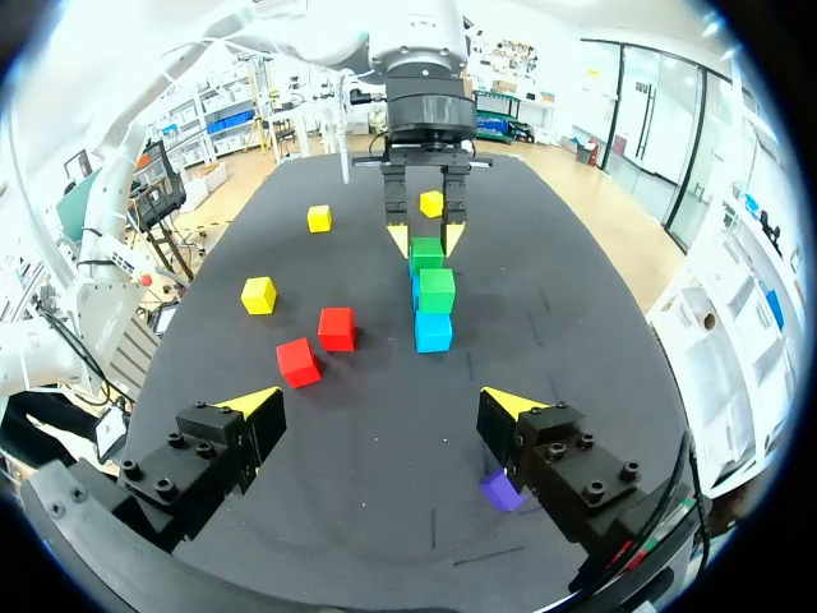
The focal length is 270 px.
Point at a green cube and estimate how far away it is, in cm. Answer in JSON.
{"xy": [438, 290], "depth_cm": 22.8}
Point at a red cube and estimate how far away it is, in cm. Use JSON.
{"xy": [336, 328], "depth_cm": 24.0}
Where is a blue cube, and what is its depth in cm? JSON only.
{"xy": [432, 326], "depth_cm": 23.8}
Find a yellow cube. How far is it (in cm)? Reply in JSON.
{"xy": [259, 294], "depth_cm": 27.1}
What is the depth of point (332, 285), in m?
0.32
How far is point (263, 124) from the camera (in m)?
3.06
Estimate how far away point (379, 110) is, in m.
3.26
